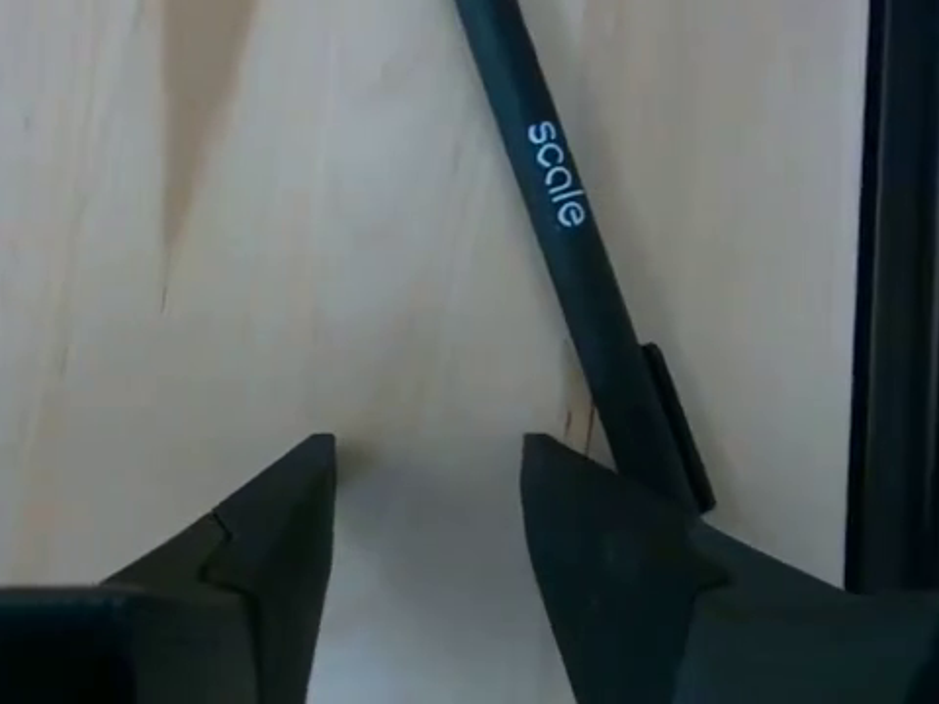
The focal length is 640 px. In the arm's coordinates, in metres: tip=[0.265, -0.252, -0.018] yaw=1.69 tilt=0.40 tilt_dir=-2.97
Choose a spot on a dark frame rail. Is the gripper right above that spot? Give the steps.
Dark frame rail: pixel (924, 294)
Where the gripper would land: (438, 467)
Error right in the picture ≈ 0.081 m
Error up in the picture ≈ 0.029 m
Picture right, in the arm's axes = (cos(yaw), sin(yaw)) = (cos(1.69), sin(1.69)) = (-0.119, 0.993)
Picture up, in the arm's axes = (-sin(yaw), cos(yaw)) = (-0.993, -0.119)
Move = error right · picture right + error up · picture up = 0.081 · (-0.119, 0.993) + 0.029 · (-0.993, -0.119) = (-0.038, 0.077) m
Target = tip + move = (0.265, -0.252) + (-0.038, 0.077) = (0.227, -0.175) m
Distance to move = √((-0.038)² + 0.077²) = 0.086 m
Lined up (within 0.02 m)? 0.086 ≥ 0.02, so no
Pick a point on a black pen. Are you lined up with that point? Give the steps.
Black pen: pixel (572, 243)
Where the gripper would land: (438, 467)
Error right in the picture ≈ 0.022 m
Error up in the picture ≈ 0.037 m
Picture right, in the arm's axes = (cos(yaw), sin(yaw)) = (cos(1.69), sin(1.69)) = (-0.119, 0.993)
Picture up, in the arm's axes = (-sin(yaw), cos(yaw)) = (-0.993, -0.119)
Move = error right · picture right + error up · picture up = 0.022 · (-0.119, 0.993) + 0.037 · (-0.993, -0.119) = (-0.039, 0.017) m
Target = tip + move = (0.265, -0.252) + (-0.039, 0.017) = (0.226, -0.235) m
Distance to move = √((-0.039)² + 0.017²) = 0.043 m
Lined up (within 0.02 m)? 0.043 ≥ 0.02, so no
